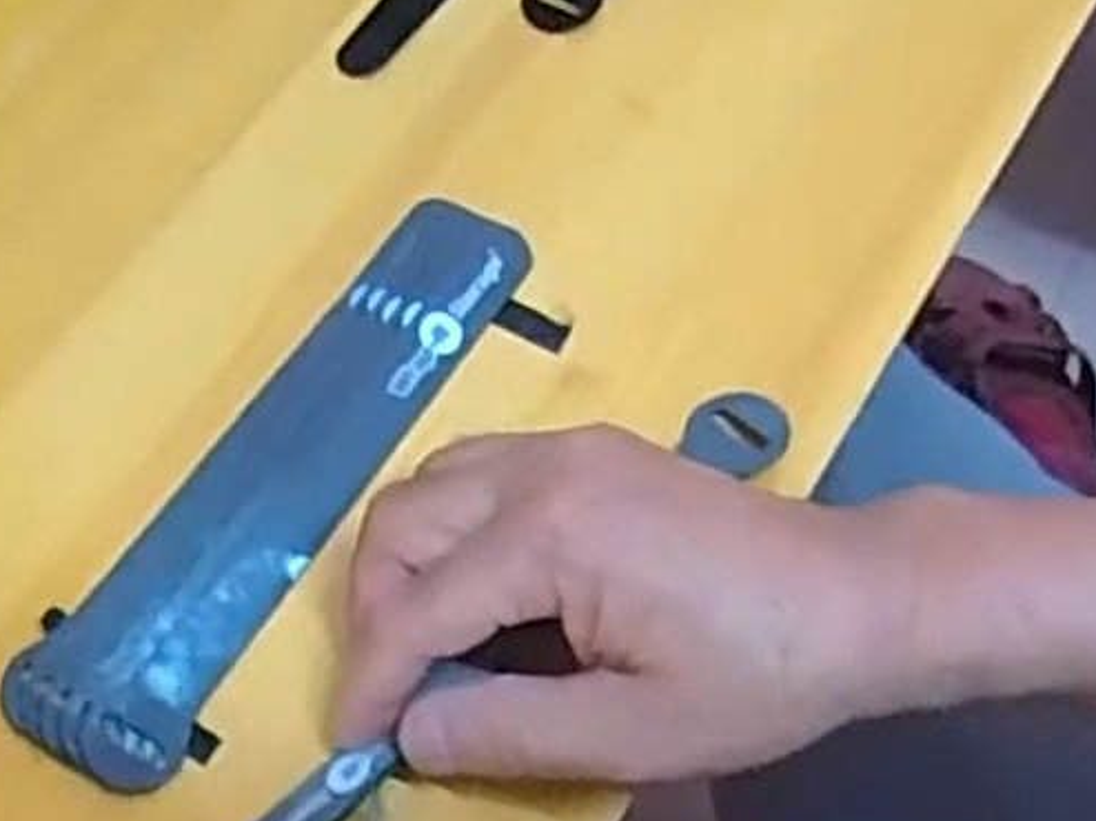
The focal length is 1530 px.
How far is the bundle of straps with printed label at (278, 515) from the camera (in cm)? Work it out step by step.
Edges: (524, 236), (61, 761)
Physical span ~ 20.1 cm
Apparent span = sqrt((524 - 61)**2 + (761 - 236)**2) = 700 px
Distance from the camera = focal length * physical span / apparent span = 1530 * 20.1 / 700 = 43.9 cm
